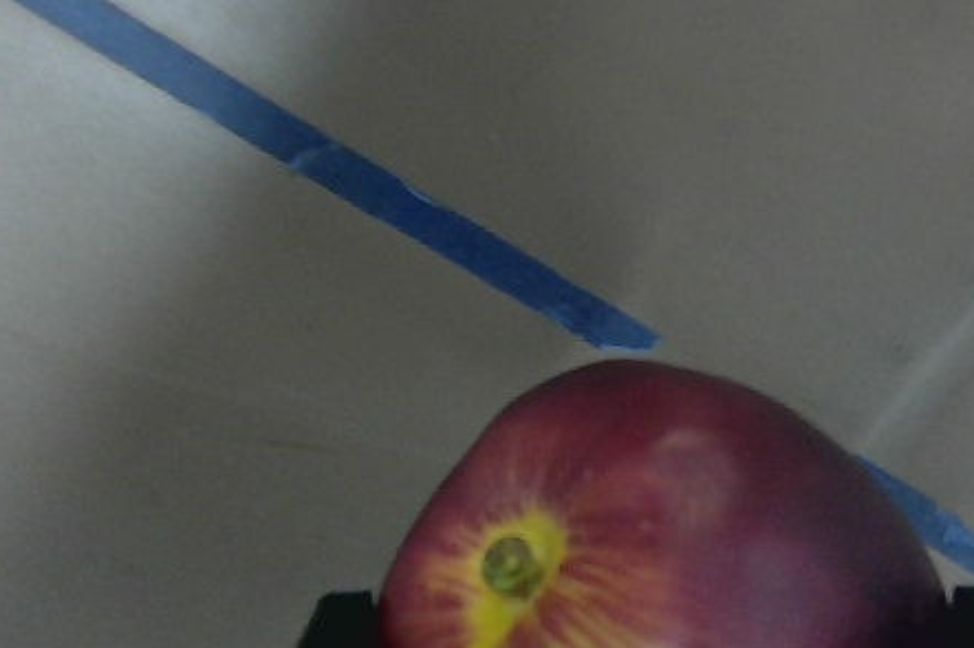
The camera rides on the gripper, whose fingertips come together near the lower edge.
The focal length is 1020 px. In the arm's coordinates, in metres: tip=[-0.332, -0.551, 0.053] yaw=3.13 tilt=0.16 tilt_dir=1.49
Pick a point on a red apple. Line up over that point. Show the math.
Red apple: pixel (653, 582)
Spot straight below the gripper: (640, 430)
Gap right in the image ≈ -0.002 m
Gap up in the image ≈ 0.026 m (measured parallel to the ground, though from here the point appears below the landing spot)
Image right, in the arm's axes = (cos(yaw), sin(yaw)) = (cos(3.13), sin(3.13)) = (-1.000, 0.012)
Image up, in the arm's axes = (-sin(yaw), cos(yaw)) = (-0.012, -1.000)
Move = gap right × image right + gap up × image up = -0.002 × (-1.000, 0.012) + 0.026 × (-0.012, -1.000) = (0.002, -0.026) m
New position = tip + move = (-0.332, -0.551) + (0.002, -0.026) = (-0.330, -0.577) m
Distance to move = √(0.002² + (-0.026)²) = 0.026 m
Lined up before moving (within 0.02 m)? 0.026 ≥ 0.02, so no
